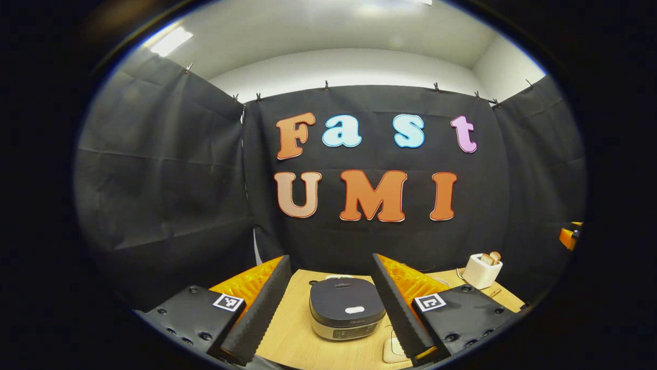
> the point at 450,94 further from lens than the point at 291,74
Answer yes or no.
No
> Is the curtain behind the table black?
Yes, the curtain is black.
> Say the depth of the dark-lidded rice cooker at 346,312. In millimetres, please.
318
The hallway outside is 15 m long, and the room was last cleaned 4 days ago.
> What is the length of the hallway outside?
The hallway outside is 15 m long.
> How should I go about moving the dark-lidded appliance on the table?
Make sure it's unplugged and cool, then lift it from both sides while keeping it level.
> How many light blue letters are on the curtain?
There are two light blue letters.
